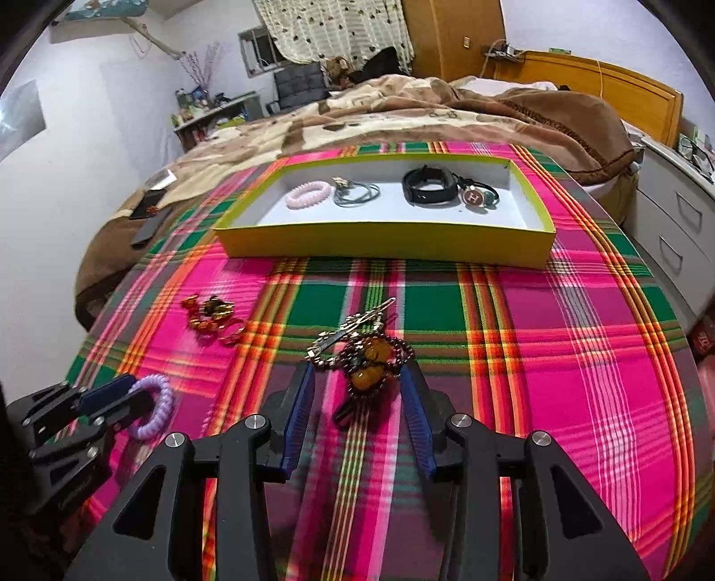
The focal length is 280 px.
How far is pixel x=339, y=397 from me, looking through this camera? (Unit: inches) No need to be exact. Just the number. 5
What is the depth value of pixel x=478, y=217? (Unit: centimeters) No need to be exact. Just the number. 22
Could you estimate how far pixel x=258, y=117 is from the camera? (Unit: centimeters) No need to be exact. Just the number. 194
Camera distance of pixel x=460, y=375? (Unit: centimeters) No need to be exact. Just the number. 13
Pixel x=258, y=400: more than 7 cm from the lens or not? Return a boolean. true
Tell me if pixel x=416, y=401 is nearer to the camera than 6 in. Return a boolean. true
